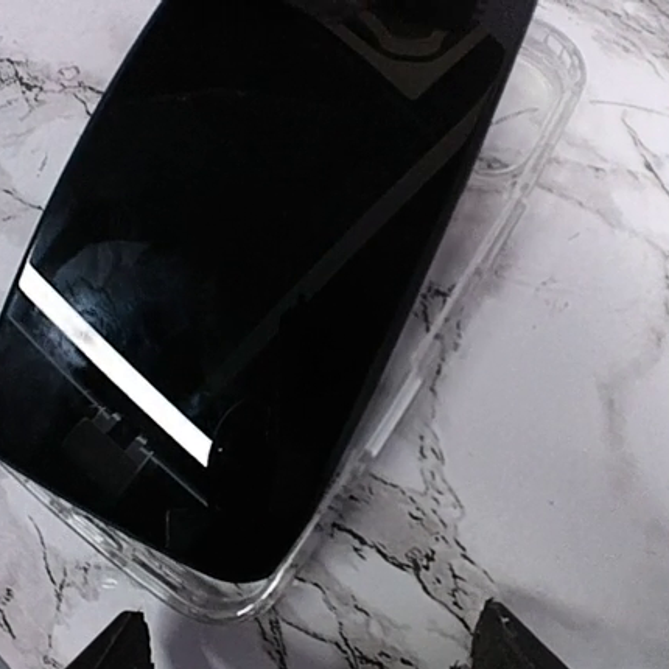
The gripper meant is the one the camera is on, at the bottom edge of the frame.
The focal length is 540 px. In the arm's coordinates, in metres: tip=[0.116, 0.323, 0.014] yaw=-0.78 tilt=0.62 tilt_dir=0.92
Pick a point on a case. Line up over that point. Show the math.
Case: at (548, 73)
Where the gripper would land: (314, 633)
Error right in the picture ≈ 0.061 m
Error up in the picture ≈ 0.127 m
Picture right, in the arm's axes = (cos(yaw), sin(yaw)) = (cos(-0.78), sin(-0.78)) = (0.711, -0.703)
Picture up, in the arm's axes = (-sin(yaw), cos(yaw)) = (0.703, 0.711)
Move = error right × picture right + error up × picture up = 0.061 × (0.711, -0.703) + 0.127 × (0.703, 0.711) = (0.133, 0.047) m
Target = tip + move = (0.116, 0.323) + (0.133, 0.047) = (0.249, 0.370) m
Distance to move = √(0.133² + 0.047²) = 0.141 m
Already lined up (within 0.02 m)? 0.141 ≥ 0.02, so no
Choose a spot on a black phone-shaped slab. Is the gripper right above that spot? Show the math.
Black phone-shaped slab: at (265, 178)
Where the gripper would land: (314, 633)
Error right in the picture ≈ -0.006 m
Error up in the picture ≈ 0.083 m
Picture right, in the arm's axes = (cos(yaw), sin(yaw)) = (cos(-0.78), sin(-0.78)) = (0.711, -0.703)
Picture up, in the arm's axes = (-sin(yaw), cos(yaw)) = (0.703, 0.711)
Move = error right × picture right + error up × picture up = -0.006 × (0.711, -0.703) + 0.083 × (0.703, 0.711) = (0.054, 0.063) m
Target = tip + move = (0.116, 0.323) + (0.054, 0.063) = (0.170, 0.386) m
Distance to move = √(0.054² + 0.063²) = 0.083 m
Lined up (within 0.02 m)? 0.083 ≥ 0.02, so no
